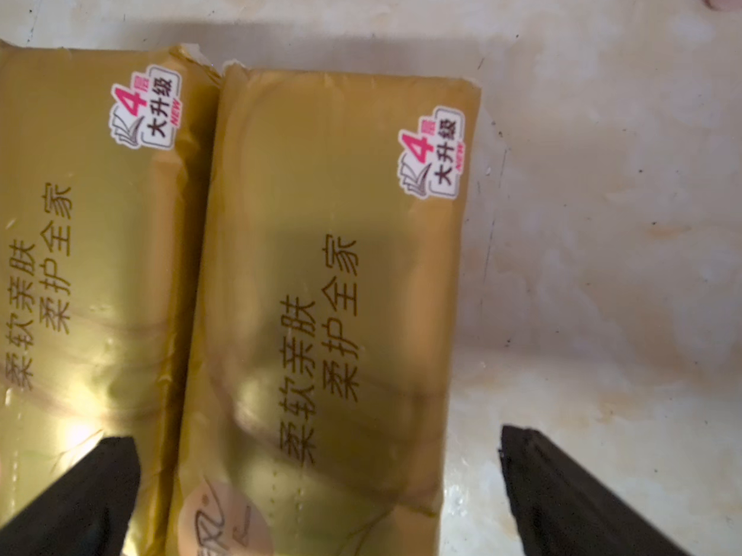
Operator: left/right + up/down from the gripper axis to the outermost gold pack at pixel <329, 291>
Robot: 3mm to the right, then 25mm up
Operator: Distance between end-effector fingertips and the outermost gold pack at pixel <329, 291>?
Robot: about 41mm
